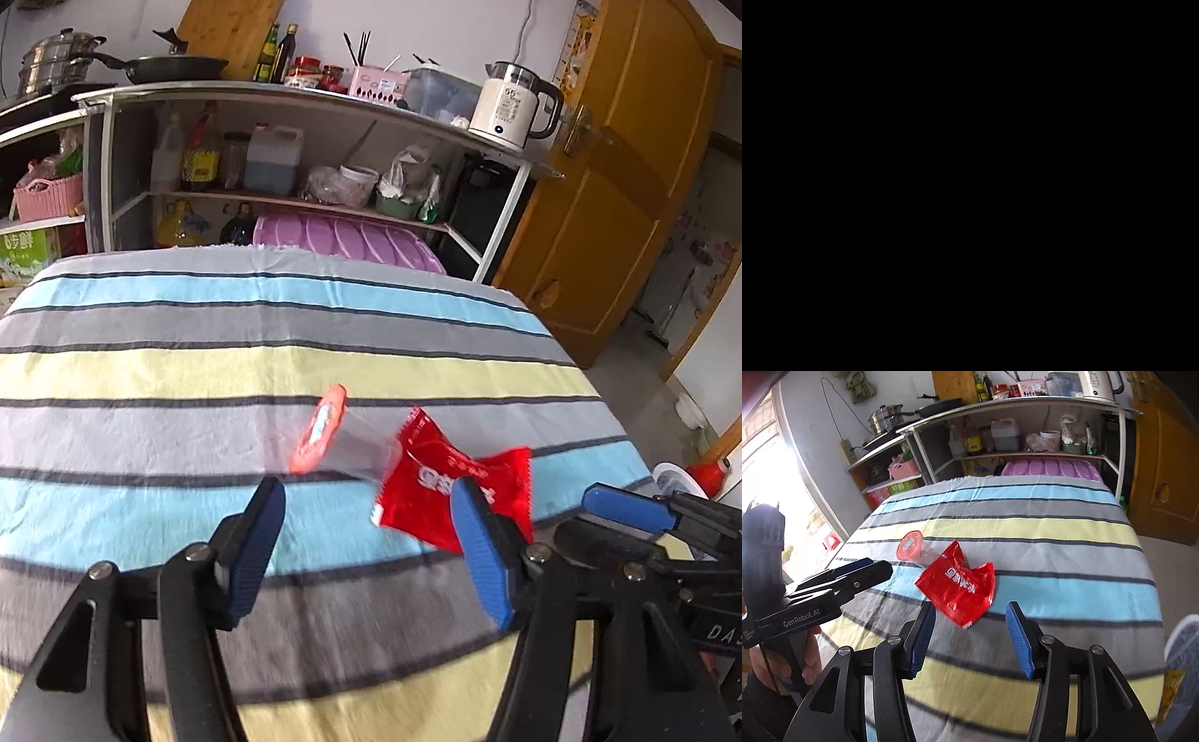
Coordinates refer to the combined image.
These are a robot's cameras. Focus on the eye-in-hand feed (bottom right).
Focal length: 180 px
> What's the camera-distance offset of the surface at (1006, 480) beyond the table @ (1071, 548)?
145 millimeters
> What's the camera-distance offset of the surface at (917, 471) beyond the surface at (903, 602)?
703 millimeters
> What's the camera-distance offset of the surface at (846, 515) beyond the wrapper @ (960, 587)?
932 millimeters
